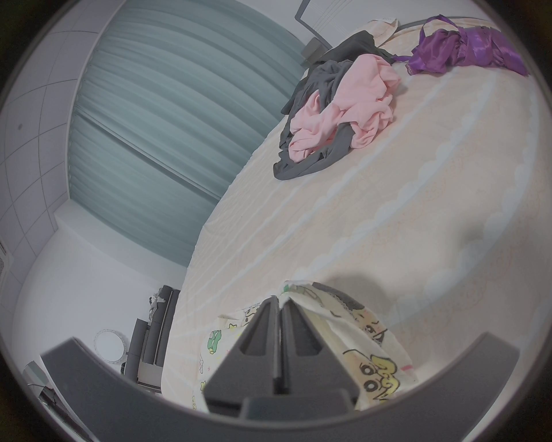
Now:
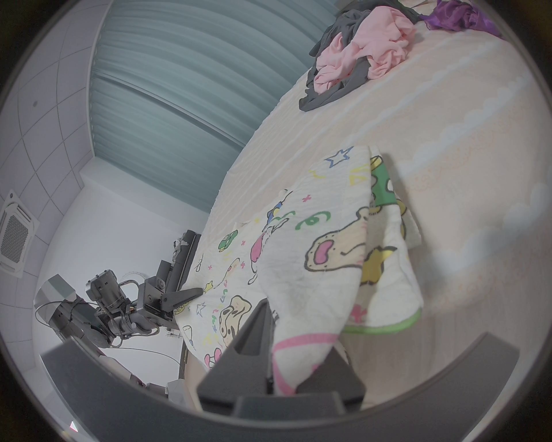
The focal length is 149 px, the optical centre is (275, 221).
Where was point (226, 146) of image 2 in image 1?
[201, 199]
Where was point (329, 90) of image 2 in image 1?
[307, 160]
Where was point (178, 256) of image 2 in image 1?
[154, 315]
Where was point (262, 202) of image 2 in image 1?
[244, 295]
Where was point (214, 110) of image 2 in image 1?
[188, 163]
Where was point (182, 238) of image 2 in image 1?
[158, 294]
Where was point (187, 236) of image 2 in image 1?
[163, 293]
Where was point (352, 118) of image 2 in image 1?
[341, 209]
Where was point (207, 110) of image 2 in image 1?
[182, 163]
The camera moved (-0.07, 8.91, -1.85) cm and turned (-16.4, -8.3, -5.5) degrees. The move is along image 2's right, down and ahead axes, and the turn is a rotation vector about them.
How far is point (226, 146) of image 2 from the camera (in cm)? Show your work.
In image 1: (201, 199)
Lens distortion: too large to triangulate
Depth by eye: about 155.6 cm
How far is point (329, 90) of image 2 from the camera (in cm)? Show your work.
In image 1: (307, 160)
Lens distortion: too large to triangulate
Depth by eye: about 22.6 cm
